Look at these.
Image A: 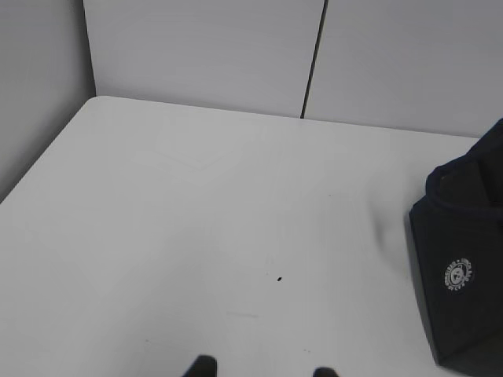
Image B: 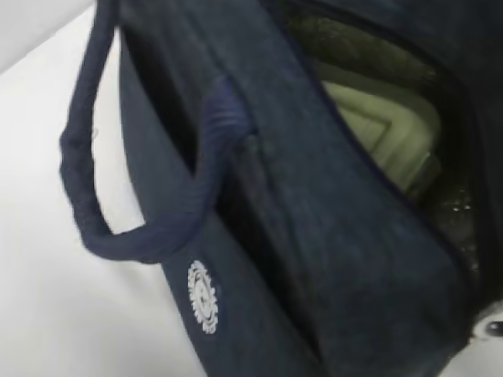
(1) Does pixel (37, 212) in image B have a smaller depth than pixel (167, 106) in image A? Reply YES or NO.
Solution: YES
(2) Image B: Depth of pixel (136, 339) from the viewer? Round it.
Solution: 22 cm
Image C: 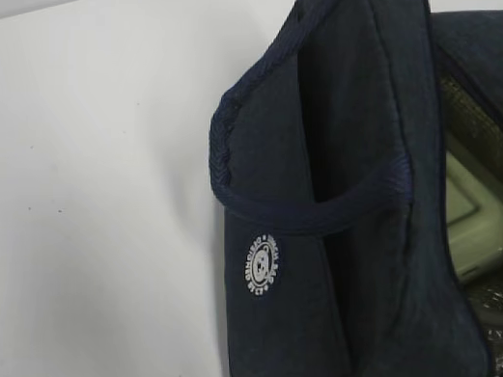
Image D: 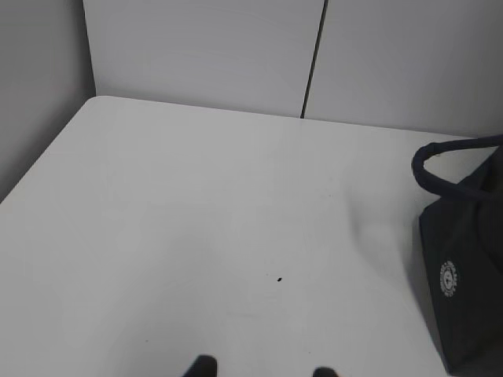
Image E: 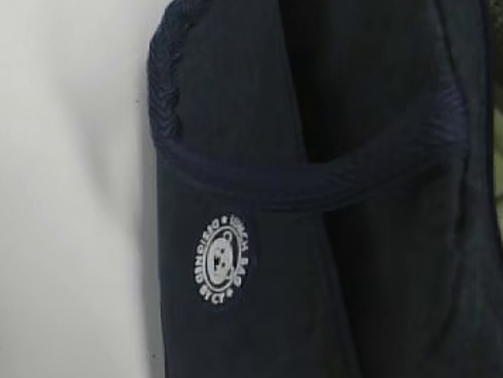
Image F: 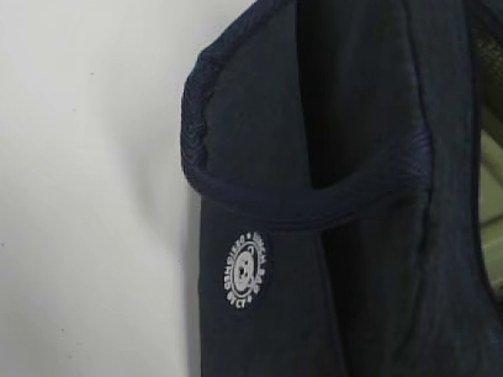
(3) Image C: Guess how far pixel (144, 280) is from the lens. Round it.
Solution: 21 cm
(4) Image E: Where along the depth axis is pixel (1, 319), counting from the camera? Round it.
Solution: 20 cm
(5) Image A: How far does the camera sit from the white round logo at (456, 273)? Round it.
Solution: 34 cm
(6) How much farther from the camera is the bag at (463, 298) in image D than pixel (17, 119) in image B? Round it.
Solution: 9 cm
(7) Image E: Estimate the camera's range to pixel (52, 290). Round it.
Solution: 21 cm
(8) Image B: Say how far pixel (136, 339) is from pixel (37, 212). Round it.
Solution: 9 cm
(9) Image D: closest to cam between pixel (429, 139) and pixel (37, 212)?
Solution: pixel (37, 212)
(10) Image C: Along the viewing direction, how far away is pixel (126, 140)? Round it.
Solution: 24 cm
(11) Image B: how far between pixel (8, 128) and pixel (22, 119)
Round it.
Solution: 1 cm
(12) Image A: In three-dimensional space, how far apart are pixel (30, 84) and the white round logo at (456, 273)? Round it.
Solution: 49 cm
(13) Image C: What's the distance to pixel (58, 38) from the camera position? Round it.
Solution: 25 cm
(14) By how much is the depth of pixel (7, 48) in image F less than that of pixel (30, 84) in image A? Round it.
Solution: 21 cm
